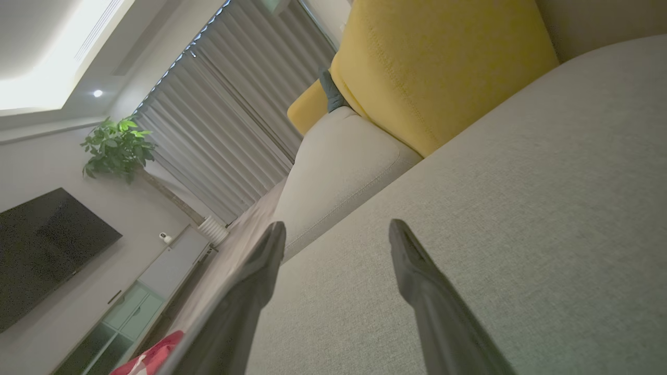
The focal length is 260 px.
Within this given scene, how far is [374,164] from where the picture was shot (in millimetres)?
670

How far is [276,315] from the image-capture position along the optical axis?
37.1 centimetres

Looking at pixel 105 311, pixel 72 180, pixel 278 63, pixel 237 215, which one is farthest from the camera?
pixel 237 215

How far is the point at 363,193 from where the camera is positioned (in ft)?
2.126

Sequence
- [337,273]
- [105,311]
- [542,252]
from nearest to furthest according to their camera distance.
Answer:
[542,252]
[337,273]
[105,311]

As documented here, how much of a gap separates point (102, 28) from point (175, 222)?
2.205 m

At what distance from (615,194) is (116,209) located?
12.300ft

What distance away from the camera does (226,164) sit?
391.8cm

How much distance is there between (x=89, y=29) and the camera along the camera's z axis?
228.3 centimetres

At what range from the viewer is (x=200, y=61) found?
333.9 cm

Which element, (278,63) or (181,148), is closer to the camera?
(278,63)

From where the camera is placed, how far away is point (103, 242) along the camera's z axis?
2.423 meters

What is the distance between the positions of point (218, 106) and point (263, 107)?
2.036 feet

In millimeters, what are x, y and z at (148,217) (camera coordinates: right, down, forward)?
(-2270, 109, 3108)

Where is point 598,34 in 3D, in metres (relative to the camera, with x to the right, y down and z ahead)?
(0.447, -0.294, 0.401)

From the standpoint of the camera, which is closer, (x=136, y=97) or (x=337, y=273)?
(x=337, y=273)

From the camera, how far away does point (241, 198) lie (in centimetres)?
414.6

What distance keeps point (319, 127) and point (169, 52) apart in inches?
102.07

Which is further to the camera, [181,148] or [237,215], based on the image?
[237,215]

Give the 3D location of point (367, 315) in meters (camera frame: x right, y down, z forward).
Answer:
(0.034, 0.106, 0.254)

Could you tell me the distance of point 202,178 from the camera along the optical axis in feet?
13.127

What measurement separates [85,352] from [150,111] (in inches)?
124.46

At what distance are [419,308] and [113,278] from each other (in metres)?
3.201
